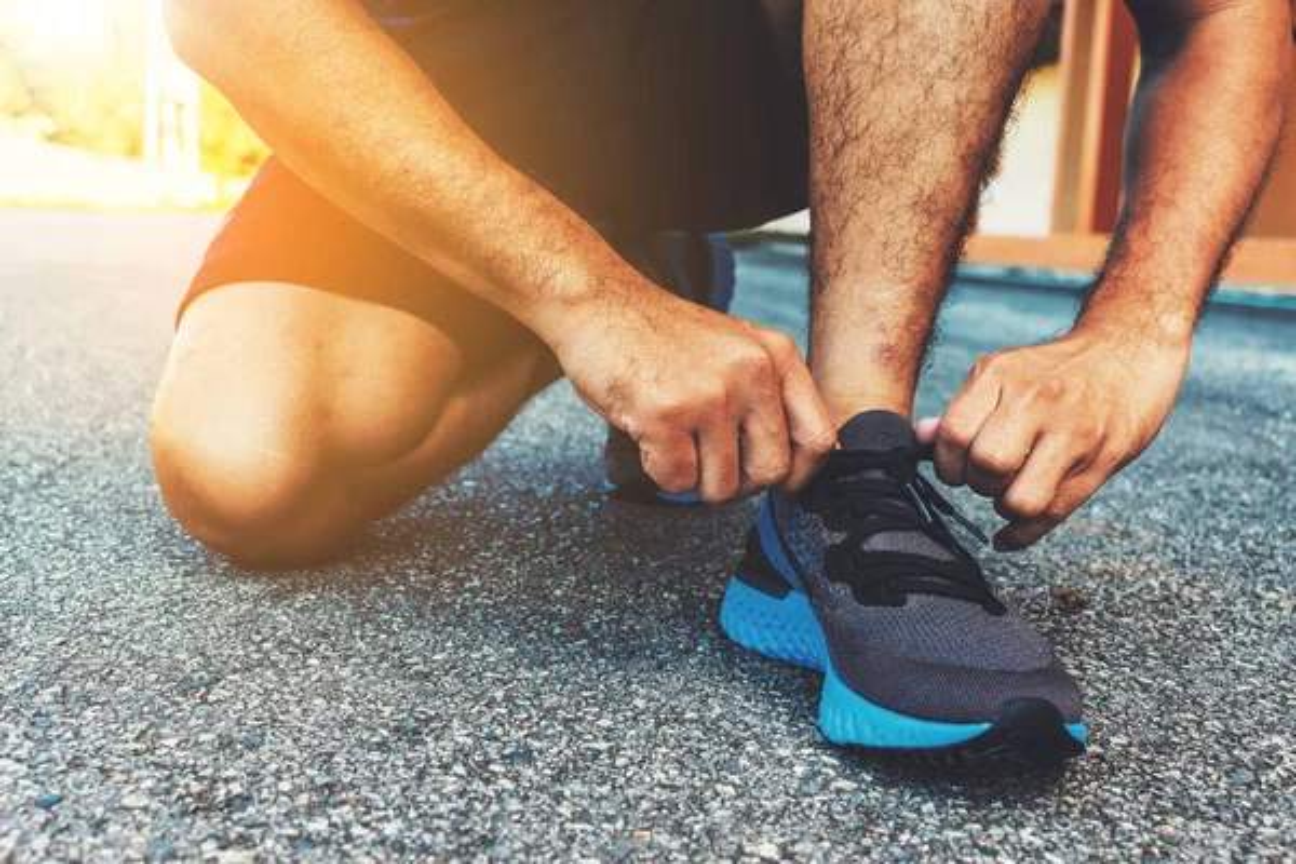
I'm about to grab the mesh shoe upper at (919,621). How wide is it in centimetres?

9.9 centimeters

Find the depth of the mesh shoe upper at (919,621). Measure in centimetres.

102.5 centimeters

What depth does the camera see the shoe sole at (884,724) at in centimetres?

99.1 centimeters

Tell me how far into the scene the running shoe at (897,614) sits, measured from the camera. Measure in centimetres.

103.2 centimeters

